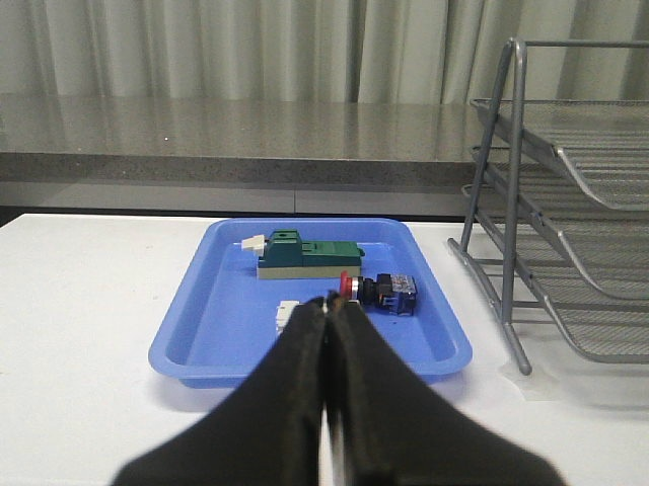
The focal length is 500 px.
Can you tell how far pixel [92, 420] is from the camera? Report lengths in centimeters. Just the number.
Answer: 37.3
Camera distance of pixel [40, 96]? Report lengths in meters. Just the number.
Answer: 1.233
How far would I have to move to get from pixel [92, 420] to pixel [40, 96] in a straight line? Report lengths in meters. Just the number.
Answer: 1.106
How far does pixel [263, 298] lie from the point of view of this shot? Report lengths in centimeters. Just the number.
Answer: 53.3
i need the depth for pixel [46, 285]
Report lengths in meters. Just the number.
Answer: 0.559
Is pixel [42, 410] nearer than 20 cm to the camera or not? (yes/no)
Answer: No
